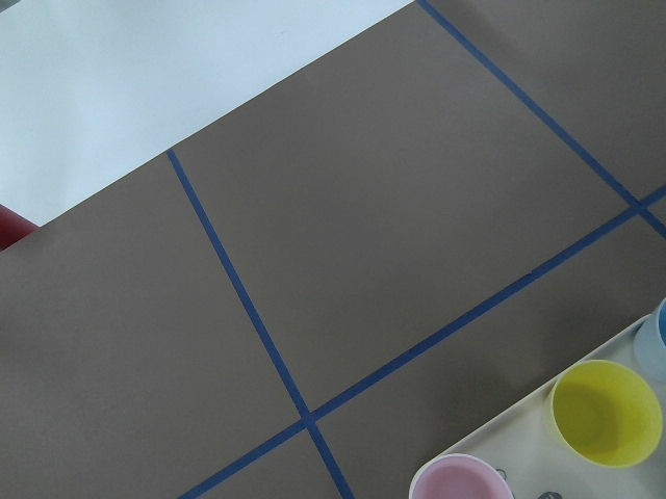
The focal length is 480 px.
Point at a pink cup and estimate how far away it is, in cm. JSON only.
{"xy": [454, 475], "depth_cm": 43.4}
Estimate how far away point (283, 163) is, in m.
0.60
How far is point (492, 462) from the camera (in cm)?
43.4
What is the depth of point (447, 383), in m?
0.47
